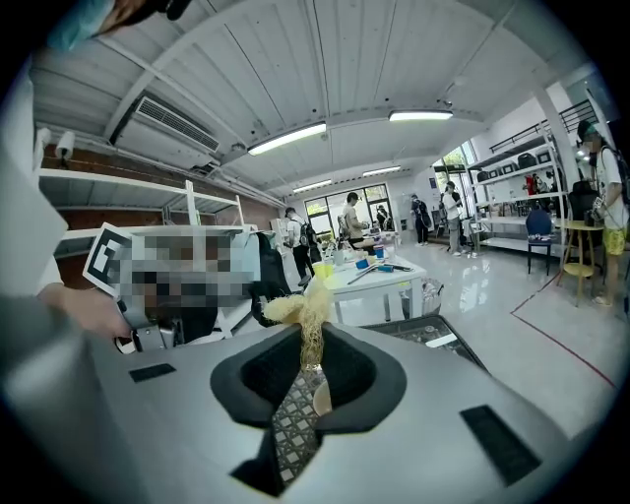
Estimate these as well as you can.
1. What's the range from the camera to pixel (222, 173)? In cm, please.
The camera is 232.1 centimetres from pixel (222, 173).
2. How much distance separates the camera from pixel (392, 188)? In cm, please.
Depth: 446.2 centimetres.
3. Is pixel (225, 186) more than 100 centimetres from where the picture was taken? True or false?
True.
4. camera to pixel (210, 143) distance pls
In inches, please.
61.5 inches.
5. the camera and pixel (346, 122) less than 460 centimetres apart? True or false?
True.
